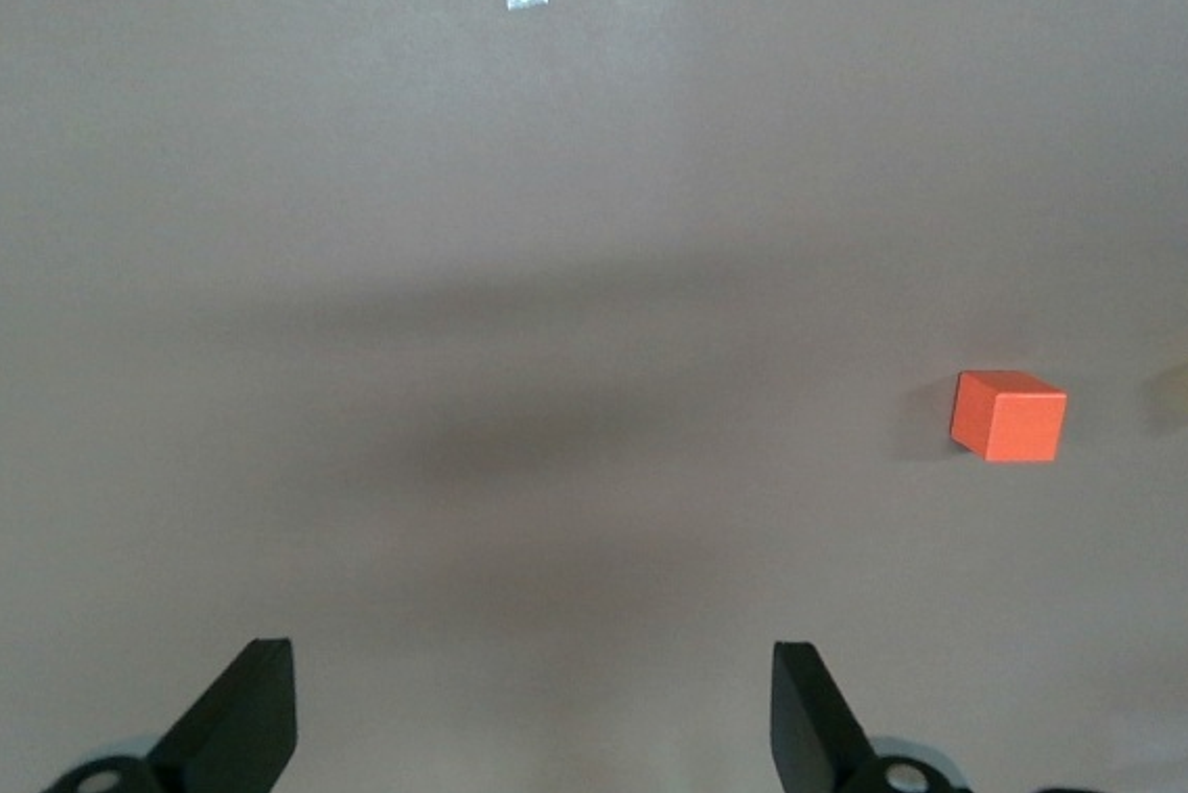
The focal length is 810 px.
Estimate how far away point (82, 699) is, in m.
0.574
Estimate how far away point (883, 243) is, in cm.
53.8
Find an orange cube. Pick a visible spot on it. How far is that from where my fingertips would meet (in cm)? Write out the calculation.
Where the fingertips would meet: at (537, 658), depth ≈ 16.4 cm
Orange cube: at (1009, 417), depth ≈ 53.3 cm
Ahead = object depth - fingertip depth = 53.3 - 16.4 = 36.9 cm
Right of the fingertips ≈ 28.8 cm
Down from the fingertips ≈ -1.9 cm
Distance = √(ahead² + right² + down²) = √(36.9² + 28.8² + (-1.9)²) = 46.8 cm
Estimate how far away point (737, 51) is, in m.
0.495
